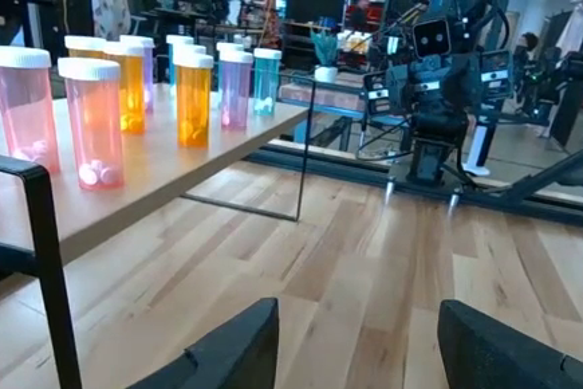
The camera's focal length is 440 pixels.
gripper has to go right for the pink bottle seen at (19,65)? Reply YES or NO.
NO

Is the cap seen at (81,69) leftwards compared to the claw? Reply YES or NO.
YES

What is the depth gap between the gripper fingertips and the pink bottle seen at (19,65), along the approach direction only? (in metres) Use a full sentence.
For the fingertips to be even with the pink bottle seen at (19,65), the arm must advance 0.121 metres.

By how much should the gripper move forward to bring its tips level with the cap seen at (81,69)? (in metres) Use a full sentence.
The remaining forward travel before the fingers are even with the cap seen at (81,69) is 0.119 metres.

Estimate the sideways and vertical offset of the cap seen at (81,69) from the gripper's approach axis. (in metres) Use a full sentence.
To line the gripper up with the cap seen at (81,69) in its own frame, it should move 0.125 metres left and 0.064 metres up.

